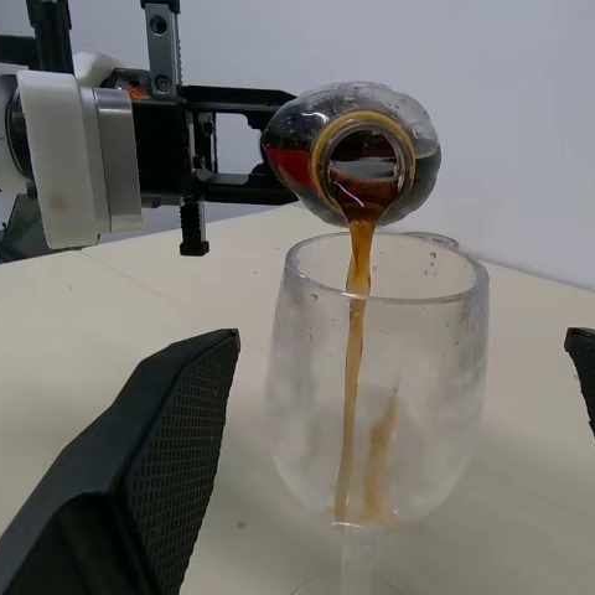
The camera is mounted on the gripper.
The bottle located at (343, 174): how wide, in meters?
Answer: 0.049
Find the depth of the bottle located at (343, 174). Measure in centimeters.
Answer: 14.7
